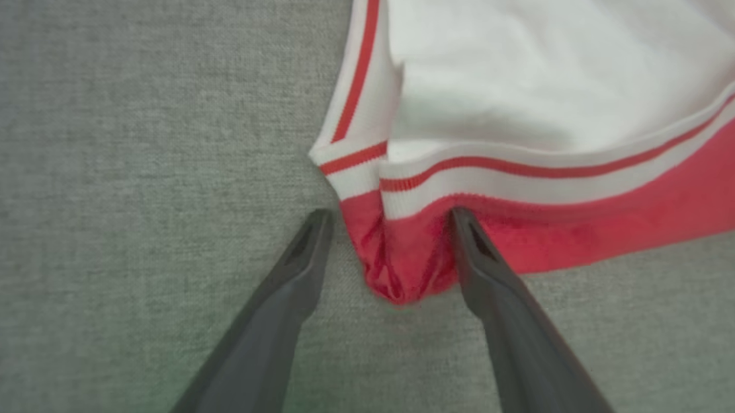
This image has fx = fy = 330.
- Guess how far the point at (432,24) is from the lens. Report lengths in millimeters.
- Roughly 93mm from the viewpoint.
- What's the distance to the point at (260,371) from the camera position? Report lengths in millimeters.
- 64mm.
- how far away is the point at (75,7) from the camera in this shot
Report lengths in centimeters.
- It's 8.9cm away.
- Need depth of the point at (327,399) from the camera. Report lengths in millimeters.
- Its depth is about 89mm.
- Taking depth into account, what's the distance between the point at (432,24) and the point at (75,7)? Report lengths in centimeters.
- Straight line: 10.3cm.
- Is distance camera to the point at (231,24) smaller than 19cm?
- yes
